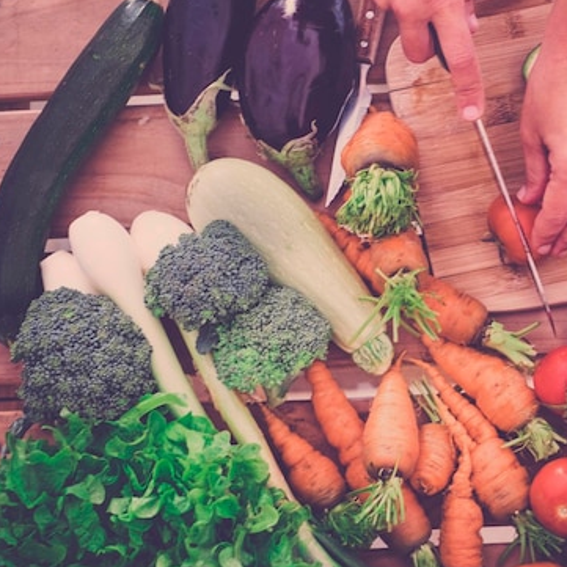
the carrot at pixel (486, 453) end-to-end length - 13.1 cm.
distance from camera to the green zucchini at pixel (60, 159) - 96.7 cm.
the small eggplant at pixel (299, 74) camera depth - 92.4 cm.
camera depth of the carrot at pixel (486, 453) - 93.7 cm.
